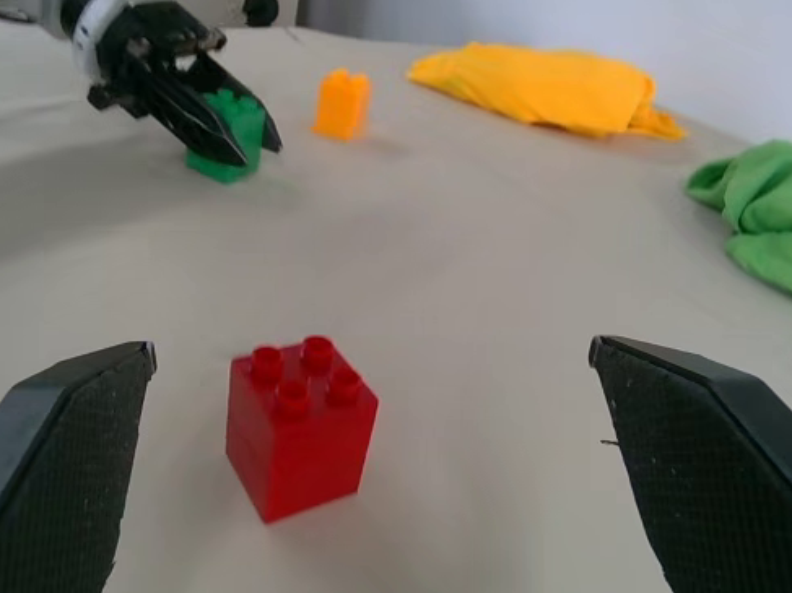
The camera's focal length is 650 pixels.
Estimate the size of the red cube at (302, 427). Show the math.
True size ≈ 4.9 cm
Opposite edges: (273, 347), (329, 501)
Size in the image = √((329 − 273)² + (501 − 347)²) = 164 px
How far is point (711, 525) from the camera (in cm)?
7.3
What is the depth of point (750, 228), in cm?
42.4
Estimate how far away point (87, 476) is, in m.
0.076
